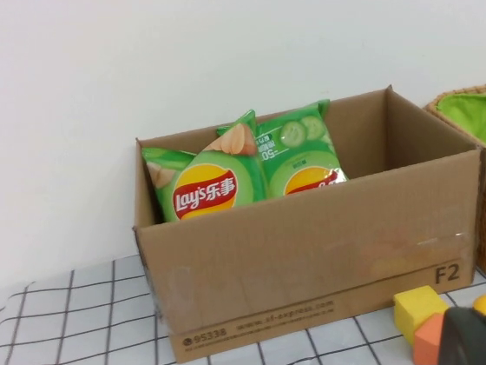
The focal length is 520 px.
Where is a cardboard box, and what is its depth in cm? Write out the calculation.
Position in the image: (269, 268)
Edge pixels: (141, 257), (481, 165)
Apparent span = √((481 − 141)² + (257 − 165)²) = 352 px
Real span ≈ 30.4 cm
Distance = focal length × real span / apparent span = 520 × 30.4 / 352 = 44.9 cm
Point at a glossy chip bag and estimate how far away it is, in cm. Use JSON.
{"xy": [299, 160], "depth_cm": 58.9}
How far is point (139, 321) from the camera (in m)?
0.578
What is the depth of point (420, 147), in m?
0.578
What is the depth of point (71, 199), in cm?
61.4
